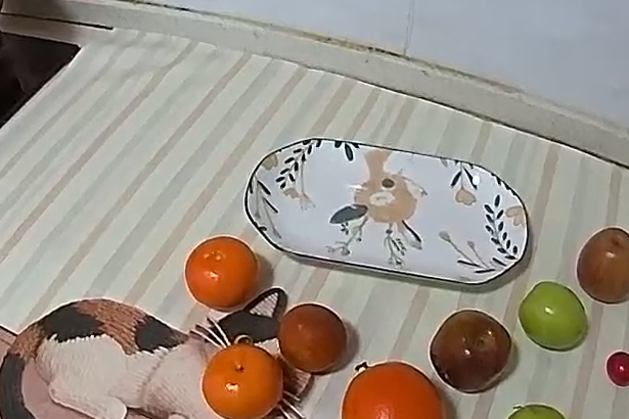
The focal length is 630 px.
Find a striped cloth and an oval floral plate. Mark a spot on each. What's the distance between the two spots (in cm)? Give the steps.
Striped cloth: pixel (128, 158), depth ≈ 68.2 cm
Oval floral plate: pixel (332, 200), depth ≈ 62.8 cm
Offset in the image plane ≈ 23.1 cm
Depth offset = 68.2 - 62.8 = 5.4 cm
Total distance = sqrt(offset in the image plane^2 + depth offset^2) = sqrt(23.1^2 + 5.4^2) = 23.7 cm
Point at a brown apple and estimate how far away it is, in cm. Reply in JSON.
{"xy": [612, 265], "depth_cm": 52.3}
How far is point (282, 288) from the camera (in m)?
0.58
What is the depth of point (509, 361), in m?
0.53
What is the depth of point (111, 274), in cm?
58.9
